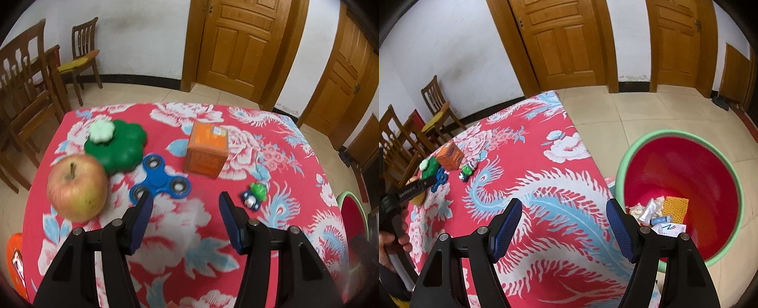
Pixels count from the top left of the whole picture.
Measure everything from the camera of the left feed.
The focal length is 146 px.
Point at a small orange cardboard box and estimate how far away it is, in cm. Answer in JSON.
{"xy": [207, 151], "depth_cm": 14.8}
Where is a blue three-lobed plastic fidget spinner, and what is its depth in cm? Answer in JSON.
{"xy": [160, 179], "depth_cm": 16.4}
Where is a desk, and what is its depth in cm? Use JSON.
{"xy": [296, 185], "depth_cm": 18.6}
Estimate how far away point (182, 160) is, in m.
0.20
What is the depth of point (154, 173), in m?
0.17
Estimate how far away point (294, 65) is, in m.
0.84
